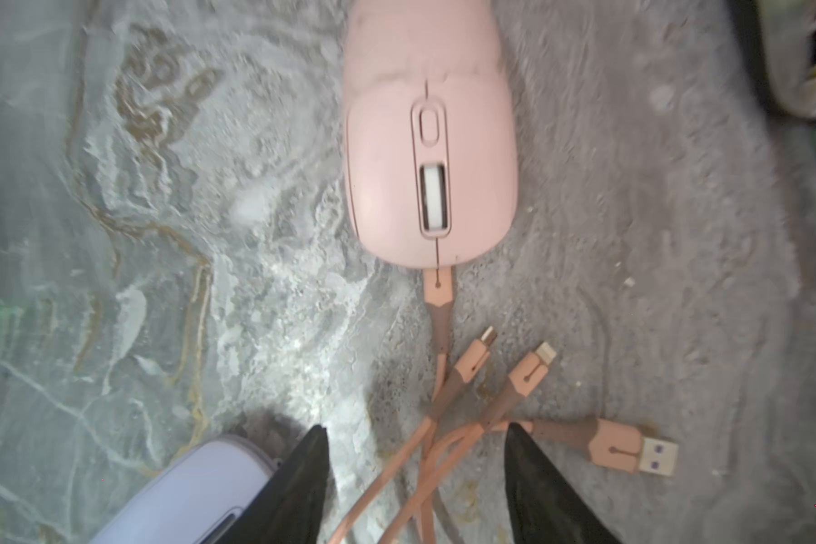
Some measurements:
Pointing the fingers straight at the lilac mouse calls for a shift of 7 centimeters left and 1 centimeter down.
Seen from the wrist camera, the spare USB plug is offset from the fingertips by 8 centimeters right.
The image puts the spare USB plug at a depth of 11 centimeters.
The camera sees the lilac mouse at a depth of 10 centimeters.
